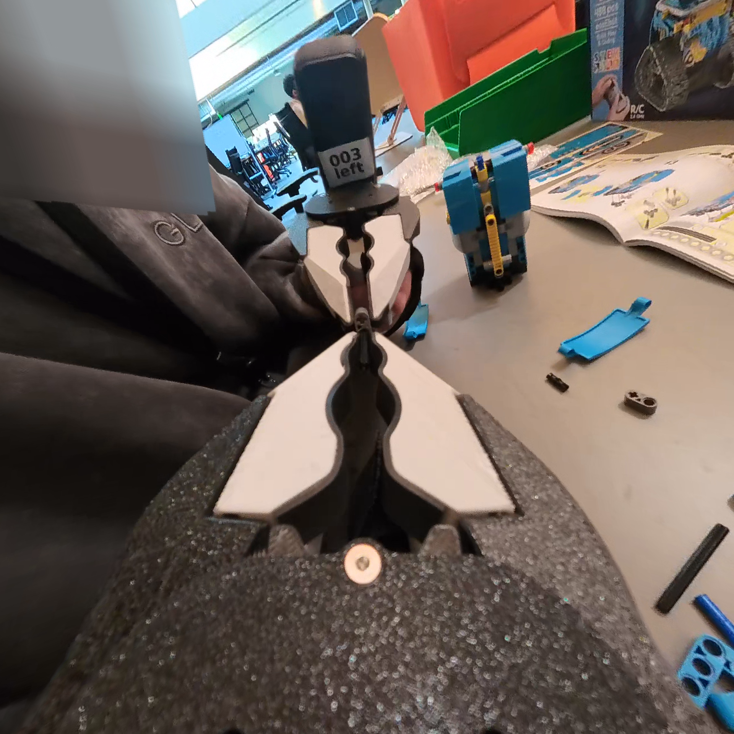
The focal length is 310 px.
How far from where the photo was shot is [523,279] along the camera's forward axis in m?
0.31

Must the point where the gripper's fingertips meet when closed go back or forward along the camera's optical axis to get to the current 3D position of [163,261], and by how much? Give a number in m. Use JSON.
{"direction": "forward", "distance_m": 0.084}

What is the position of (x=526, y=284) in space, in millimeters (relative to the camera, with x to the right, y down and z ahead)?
(157, -81, 303)

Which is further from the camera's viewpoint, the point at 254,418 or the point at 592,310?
the point at 592,310

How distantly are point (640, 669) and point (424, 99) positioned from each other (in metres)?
1.07

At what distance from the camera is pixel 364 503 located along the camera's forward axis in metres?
0.19

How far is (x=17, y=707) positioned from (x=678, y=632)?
0.882ft

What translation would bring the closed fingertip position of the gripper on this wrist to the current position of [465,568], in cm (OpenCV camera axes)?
(1.7, 4.8, -10.1)

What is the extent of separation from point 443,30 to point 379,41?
1.526 feet

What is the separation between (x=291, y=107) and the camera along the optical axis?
2493 mm

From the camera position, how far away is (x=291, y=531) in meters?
0.06

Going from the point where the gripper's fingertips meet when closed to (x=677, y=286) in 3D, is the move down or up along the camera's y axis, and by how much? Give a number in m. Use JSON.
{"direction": "up", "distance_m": 0.046}

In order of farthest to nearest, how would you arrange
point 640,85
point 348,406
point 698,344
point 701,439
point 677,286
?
point 640,85 > point 677,286 > point 698,344 > point 701,439 > point 348,406

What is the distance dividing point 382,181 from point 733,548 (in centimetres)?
70.0

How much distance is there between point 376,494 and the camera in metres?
0.20

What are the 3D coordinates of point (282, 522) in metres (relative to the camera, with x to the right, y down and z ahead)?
(-0.017, 0.032, 0.063)

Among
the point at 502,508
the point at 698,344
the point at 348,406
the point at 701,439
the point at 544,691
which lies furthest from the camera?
the point at 698,344

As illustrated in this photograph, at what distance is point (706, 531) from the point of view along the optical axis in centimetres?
13.8

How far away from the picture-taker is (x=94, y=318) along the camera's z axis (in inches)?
7.70

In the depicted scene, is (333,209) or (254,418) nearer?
(254,418)

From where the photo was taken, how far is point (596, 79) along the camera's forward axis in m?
0.47

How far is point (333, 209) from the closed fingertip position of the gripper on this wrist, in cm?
12.4

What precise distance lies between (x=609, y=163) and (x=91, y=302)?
22.08 inches

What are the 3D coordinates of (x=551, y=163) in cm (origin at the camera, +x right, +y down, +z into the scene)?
(28.1, -31.0, 47.0)

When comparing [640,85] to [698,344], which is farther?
[640,85]

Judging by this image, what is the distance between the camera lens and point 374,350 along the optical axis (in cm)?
12.5

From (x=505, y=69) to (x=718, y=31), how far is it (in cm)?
40.6
